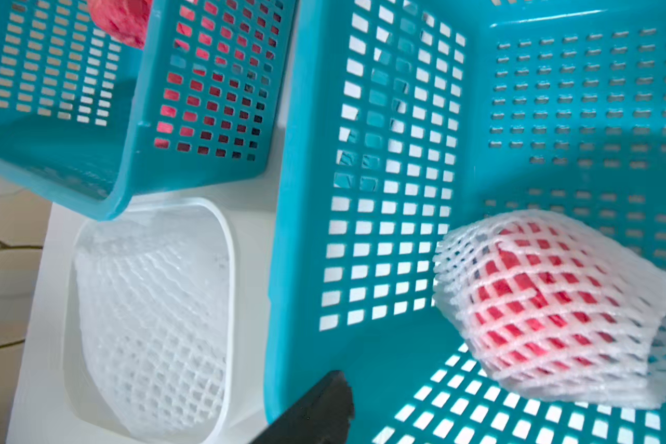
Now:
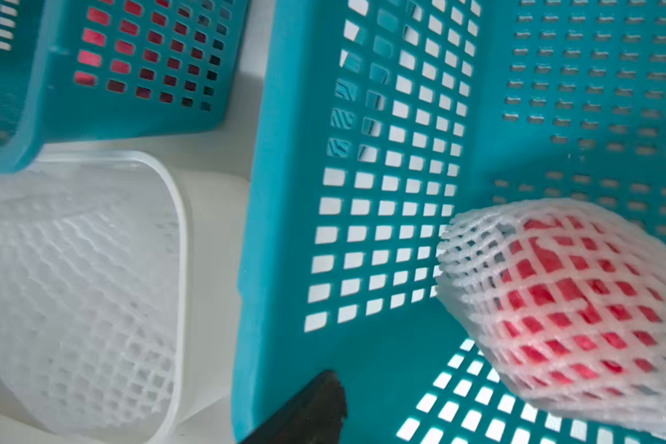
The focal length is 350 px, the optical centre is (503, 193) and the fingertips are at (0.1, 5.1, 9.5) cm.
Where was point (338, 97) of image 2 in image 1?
[341, 141]
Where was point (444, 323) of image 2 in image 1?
[441, 328]
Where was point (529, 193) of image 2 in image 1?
[511, 209]
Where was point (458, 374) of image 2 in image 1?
[453, 370]
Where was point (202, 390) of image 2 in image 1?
[247, 398]
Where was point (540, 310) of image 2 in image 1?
[500, 300]
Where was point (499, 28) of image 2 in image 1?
[481, 70]
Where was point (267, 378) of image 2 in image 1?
[289, 367]
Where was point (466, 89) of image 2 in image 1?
[455, 124]
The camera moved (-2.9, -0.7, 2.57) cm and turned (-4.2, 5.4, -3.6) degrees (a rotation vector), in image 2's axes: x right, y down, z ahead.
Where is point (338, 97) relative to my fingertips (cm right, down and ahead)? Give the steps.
In image 1: (341, 141)
Lens distortion: small
Without the rotation = (341, 141) rotated by (4.2, -5.4, 3.6) degrees = (301, 99)
Disparity in x = 301 - 338 = -37 px
Pixels from centre = 301 - 503 = -202 px
Depth = (focal length * move right - pixels from centre * move ahead) / disparity = (350 * (-2.9) - (-202) * 2.57) / (-37) = (-1015 - (-519.14)) / (-37) = -495.86 / (-37) = 13.4 cm
Right of the camera ~ -6.4 cm
Down from the camera ~ -3.5 cm
Offset = (right, down, depth) - fingertips = (-6.4, -3.5, 13.4) - (0.1, 5.1, 9.5) = (-6.5, -8.6, 3.9) cm
Between the fingers? no
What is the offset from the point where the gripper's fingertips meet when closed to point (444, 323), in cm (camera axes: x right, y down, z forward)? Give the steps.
In image 1: (441, 328)
Lens distortion: small
Without the rotation = (441, 328) rotated by (4.2, -5.4, 3.6) degrees = (401, 297)
Disparity in x = 401 - 444 = -43 px
Pixels from centre = 401 - 503 = -102 px
Depth = (focal length * move right - pixels from centre * move ahead) / disparity = (350 * (-2.9) - (-102) * 2.57) / (-43) = (-1015 - (-262.14)) / (-43) = -752.86 / (-43) = 17.5 cm
Right of the camera ~ -3.0 cm
Down from the camera ~ 6.1 cm
Offset = (right, down, depth) - fingertips = (-3.0, 6.1, 17.5) - (0.1, 5.1, 9.5) = (-3.1, 1.0, 8.0) cm
Between the fingers? no
